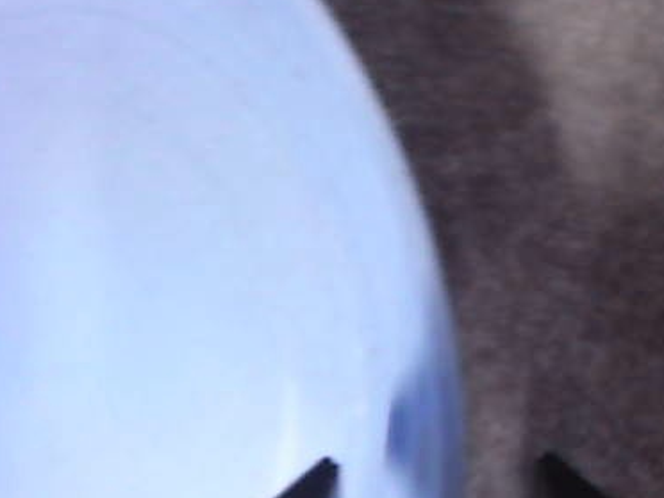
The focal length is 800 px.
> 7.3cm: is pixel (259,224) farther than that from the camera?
Yes
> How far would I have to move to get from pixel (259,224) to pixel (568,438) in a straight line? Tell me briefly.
Close to 6.3cm.
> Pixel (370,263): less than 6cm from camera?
No
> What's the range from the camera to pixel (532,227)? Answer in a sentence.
It's 12.2cm away.
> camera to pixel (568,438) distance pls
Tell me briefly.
About 12.0cm.
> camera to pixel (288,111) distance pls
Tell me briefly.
About 13.6cm from the camera.
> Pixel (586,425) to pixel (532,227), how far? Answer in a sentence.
It comes to 3.2cm.
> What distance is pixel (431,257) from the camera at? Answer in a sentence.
It's 13.0cm away.
